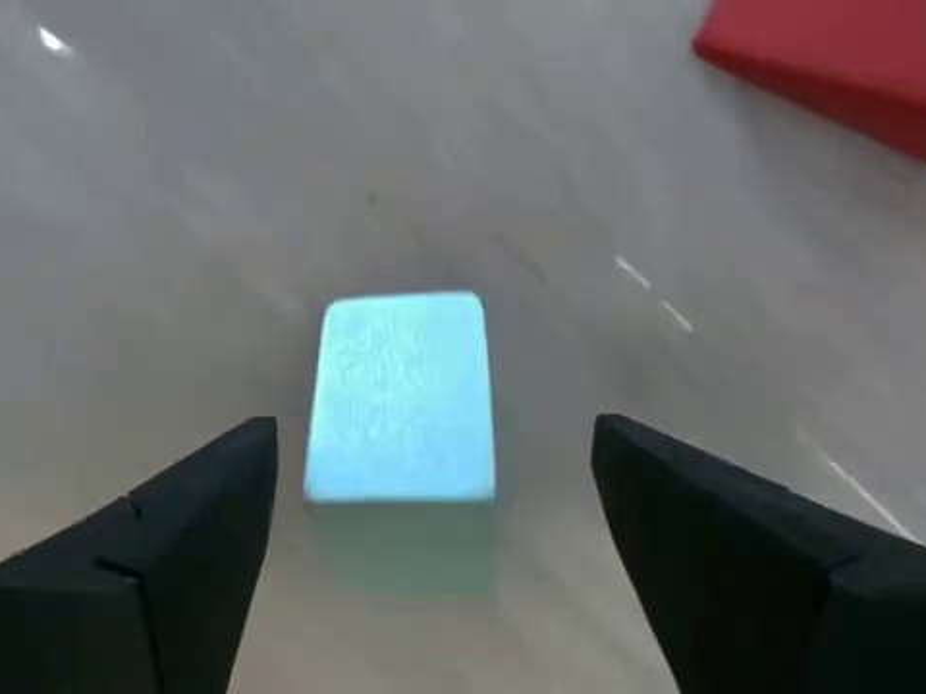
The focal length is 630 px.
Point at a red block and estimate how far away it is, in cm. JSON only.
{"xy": [878, 78], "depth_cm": 9.6}
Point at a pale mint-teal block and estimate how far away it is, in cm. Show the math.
Position in the image: (404, 394)
Edges: (313, 397), (490, 397)
Size in the image = 490 - 313 = 177 px
True size ≈ 3.2 cm
Depth = focal length × true size / size in the image = 630 × 3.2 / 177 = 11.4 cm
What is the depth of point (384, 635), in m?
0.134
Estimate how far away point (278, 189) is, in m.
0.126
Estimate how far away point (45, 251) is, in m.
0.134
